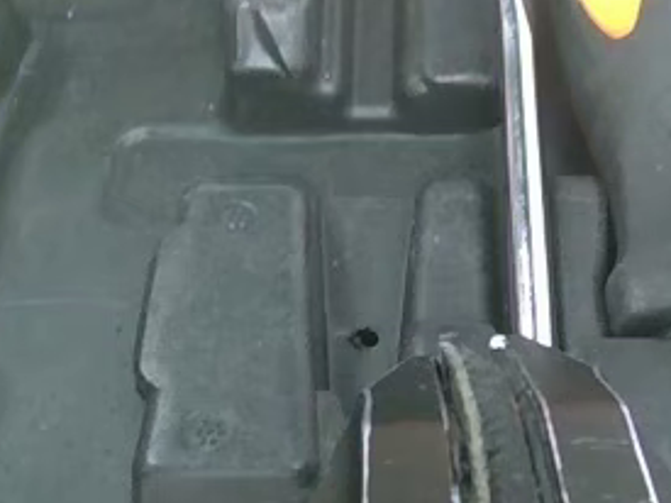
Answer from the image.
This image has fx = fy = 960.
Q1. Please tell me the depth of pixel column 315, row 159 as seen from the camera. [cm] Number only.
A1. 15.0

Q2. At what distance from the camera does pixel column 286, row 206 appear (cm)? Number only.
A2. 12.5

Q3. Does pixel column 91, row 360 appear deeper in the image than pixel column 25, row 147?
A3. No.

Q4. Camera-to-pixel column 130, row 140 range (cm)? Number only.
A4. 15.5

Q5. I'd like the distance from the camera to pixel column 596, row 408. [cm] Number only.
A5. 7.9

